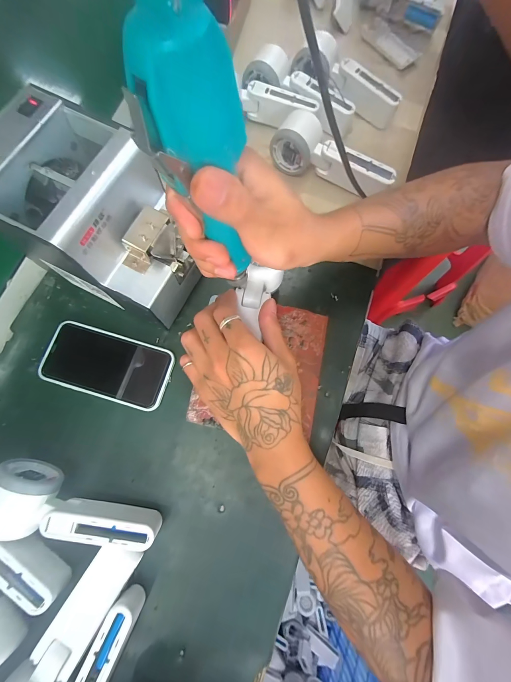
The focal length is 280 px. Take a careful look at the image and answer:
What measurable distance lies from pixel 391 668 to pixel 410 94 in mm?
710

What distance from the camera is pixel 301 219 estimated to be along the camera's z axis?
202 mm

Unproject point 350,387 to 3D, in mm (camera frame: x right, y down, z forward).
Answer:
(167, 81, 495)

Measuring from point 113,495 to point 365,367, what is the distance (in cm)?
41.0

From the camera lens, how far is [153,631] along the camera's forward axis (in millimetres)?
273

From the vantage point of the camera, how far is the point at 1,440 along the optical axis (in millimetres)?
316

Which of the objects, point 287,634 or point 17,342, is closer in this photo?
point 17,342

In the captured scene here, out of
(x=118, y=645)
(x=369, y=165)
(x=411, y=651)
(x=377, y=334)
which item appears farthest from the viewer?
(x=377, y=334)

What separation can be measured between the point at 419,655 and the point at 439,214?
371 mm

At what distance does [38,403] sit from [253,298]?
0.928 feet

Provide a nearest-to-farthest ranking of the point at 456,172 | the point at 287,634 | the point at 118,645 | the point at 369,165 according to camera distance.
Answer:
the point at 118,645
the point at 456,172
the point at 369,165
the point at 287,634

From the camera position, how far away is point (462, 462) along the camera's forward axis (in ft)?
0.917

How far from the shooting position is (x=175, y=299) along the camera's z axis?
1.122 ft

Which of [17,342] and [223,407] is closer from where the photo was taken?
[223,407]

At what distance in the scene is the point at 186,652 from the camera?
27.2 centimetres

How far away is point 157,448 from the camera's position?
1.032 ft

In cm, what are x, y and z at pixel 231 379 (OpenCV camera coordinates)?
(-2.0, 3.3, 24.0)

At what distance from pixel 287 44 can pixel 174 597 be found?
0.771m

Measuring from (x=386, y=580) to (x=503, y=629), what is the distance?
0.241 ft

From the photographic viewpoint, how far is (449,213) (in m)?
0.277

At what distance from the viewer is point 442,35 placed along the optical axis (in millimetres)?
478

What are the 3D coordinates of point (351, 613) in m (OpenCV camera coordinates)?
(0.076, 0.218, 0.224)

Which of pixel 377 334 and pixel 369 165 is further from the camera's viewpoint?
pixel 377 334
